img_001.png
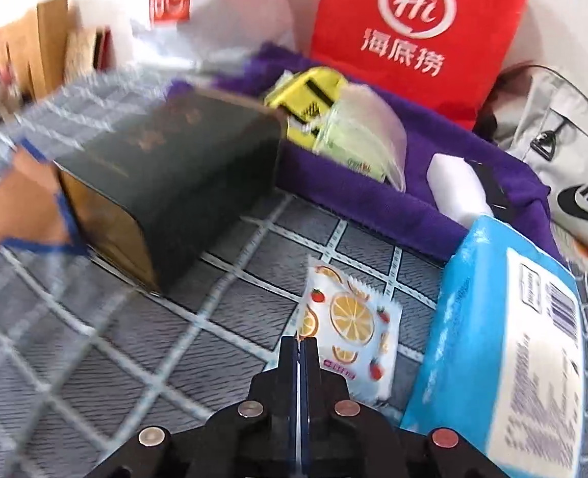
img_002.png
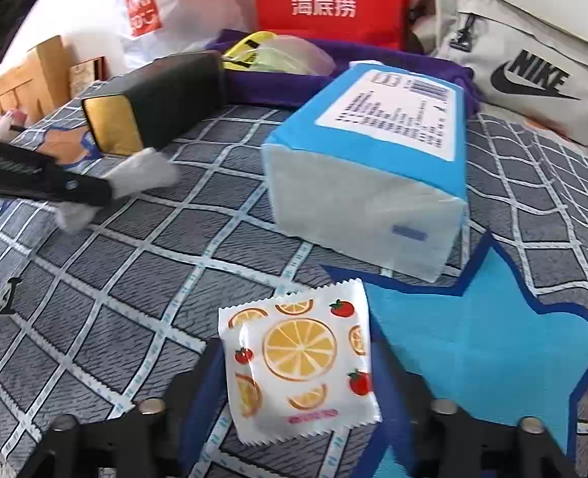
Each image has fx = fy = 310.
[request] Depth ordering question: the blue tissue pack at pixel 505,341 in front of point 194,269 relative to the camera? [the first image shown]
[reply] Yep
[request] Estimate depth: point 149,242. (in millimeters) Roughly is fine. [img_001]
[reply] 122 mm
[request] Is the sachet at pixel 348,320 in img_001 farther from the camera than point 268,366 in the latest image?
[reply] Yep
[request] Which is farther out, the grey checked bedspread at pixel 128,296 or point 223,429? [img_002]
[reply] The grey checked bedspread at pixel 128,296
